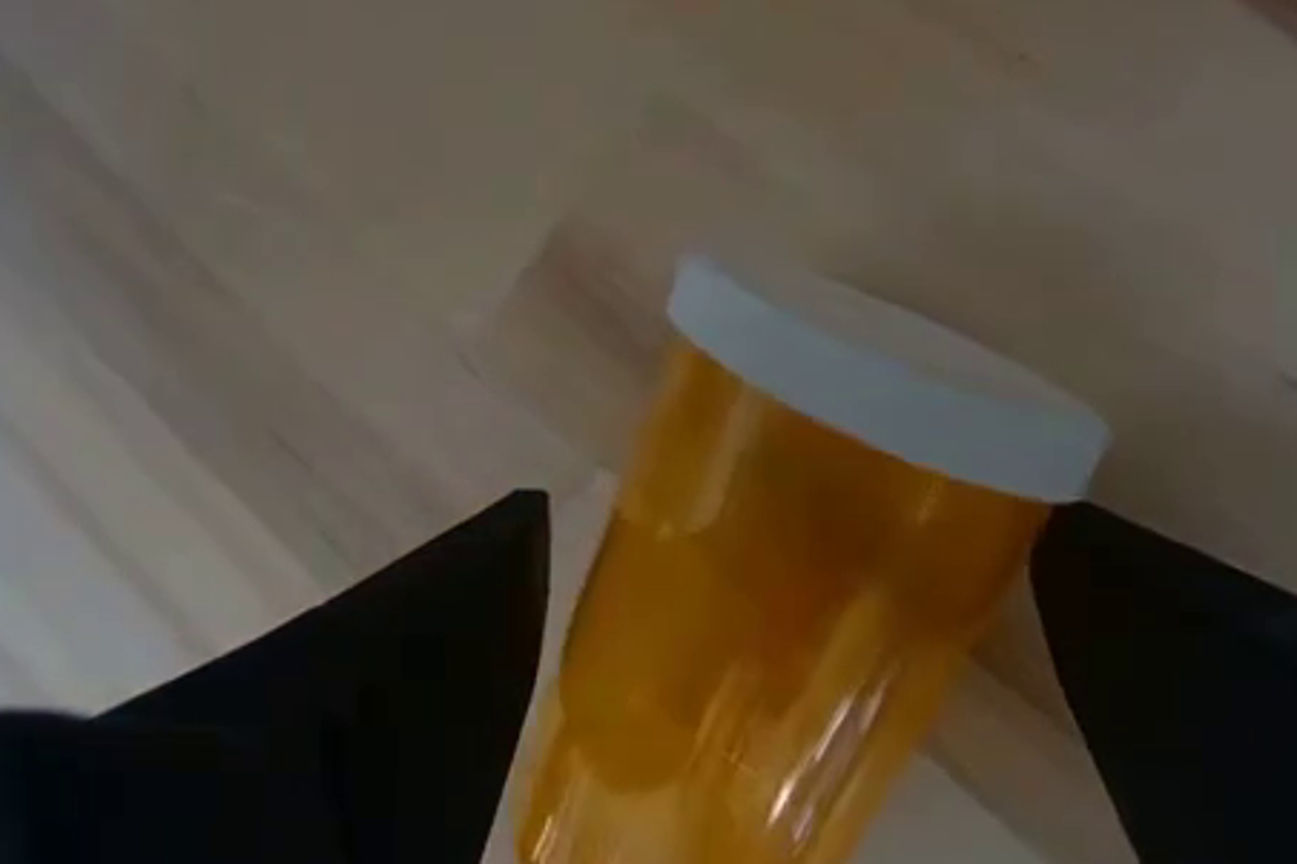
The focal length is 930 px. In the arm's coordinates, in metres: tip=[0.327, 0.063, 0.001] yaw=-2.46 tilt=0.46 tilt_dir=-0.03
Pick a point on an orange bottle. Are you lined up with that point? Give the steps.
Orange bottle: pixel (793, 607)
Going straight down, the gripper lands at: (812, 540)
Offset right in the picture ≈ 0.006 m (as if seen from straight overhead; perspective puts the point's pixel left of the landing spot)
Offset up in the picture ≈ 0.001 m
Picture right, in the arm's axes = (cos(yaw), sin(yaw)) = (cos(-2.46), sin(-2.46)) = (-0.777, -0.630)
Picture up, in the arm's axes = (-sin(yaw), cos(yaw)) = (0.630, -0.777)
Move = offset right · picture right + offset up · picture up = 0.006 · (-0.777, -0.630) + 0.001 · (0.630, -0.777) = (-0.004, -0.005) m
New position = tip + move = (0.327, 0.063) + (-0.004, -0.005) = (0.323, 0.058) m
Distance to move = √((-0.004)² + (-0.005)²) = 0.006 m
Lined up (within 0.02 m)? 0.006 < 0.02, so yes
